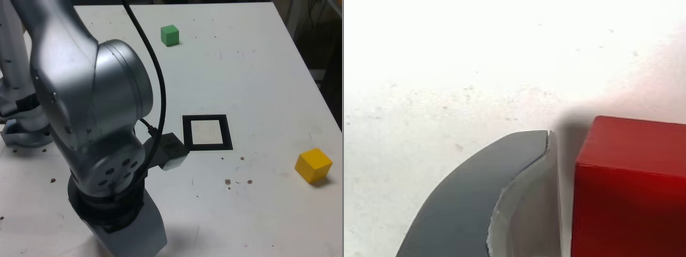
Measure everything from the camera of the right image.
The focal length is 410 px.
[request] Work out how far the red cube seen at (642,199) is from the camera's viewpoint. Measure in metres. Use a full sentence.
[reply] In this image, the depth of the red cube seen at (642,199) is roughly 0.115 metres.
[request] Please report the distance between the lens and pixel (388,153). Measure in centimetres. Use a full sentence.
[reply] The camera sees pixel (388,153) at a depth of 19.3 centimetres.
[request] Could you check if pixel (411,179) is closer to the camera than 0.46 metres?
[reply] yep
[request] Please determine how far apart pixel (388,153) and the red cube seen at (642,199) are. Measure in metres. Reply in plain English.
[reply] Straight-line distance, pixel (388,153) to the red cube seen at (642,199): 0.124 metres.
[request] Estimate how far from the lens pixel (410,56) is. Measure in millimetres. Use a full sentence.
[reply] Pixel (410,56) is at a depth of 168 millimetres.
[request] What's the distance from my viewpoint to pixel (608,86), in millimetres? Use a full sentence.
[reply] The distance from the camera to pixel (608,86) is 146 millimetres.
